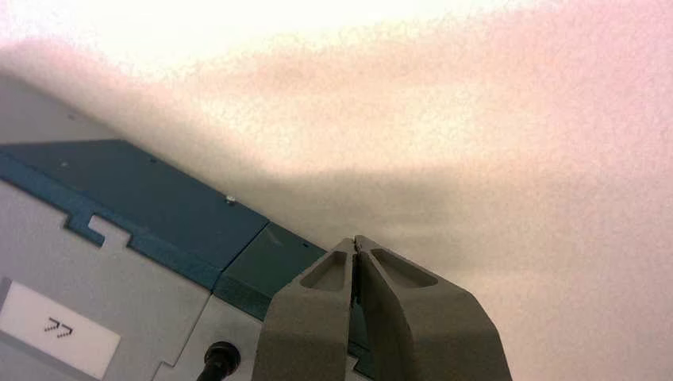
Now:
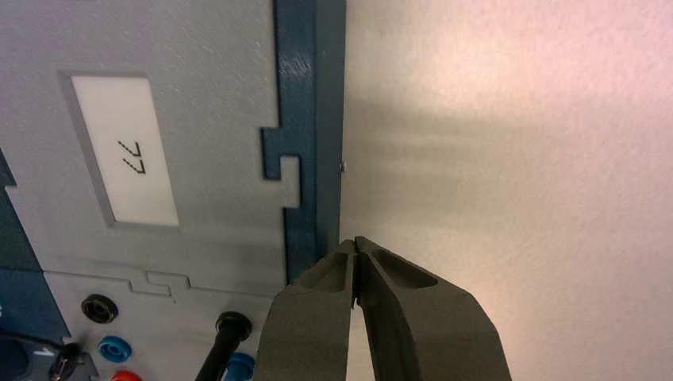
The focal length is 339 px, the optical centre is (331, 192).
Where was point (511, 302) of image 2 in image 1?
out of view
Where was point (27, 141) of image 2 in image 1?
out of view
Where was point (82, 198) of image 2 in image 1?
out of view
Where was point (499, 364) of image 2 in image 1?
on the gripper
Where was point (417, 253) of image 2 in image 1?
out of view
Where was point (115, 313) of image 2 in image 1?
out of view
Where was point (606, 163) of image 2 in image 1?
hidden
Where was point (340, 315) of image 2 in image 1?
on the gripper
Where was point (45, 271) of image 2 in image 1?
out of view
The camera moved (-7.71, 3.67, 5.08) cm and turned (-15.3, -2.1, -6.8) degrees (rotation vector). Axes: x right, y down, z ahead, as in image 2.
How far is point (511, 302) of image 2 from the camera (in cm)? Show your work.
Match in image 1: out of view, so can't triangulate
Depth ≈ 20.7 cm
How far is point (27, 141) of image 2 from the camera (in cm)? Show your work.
Match in image 1: out of view, so can't triangulate
Depth ≈ 10.7 cm
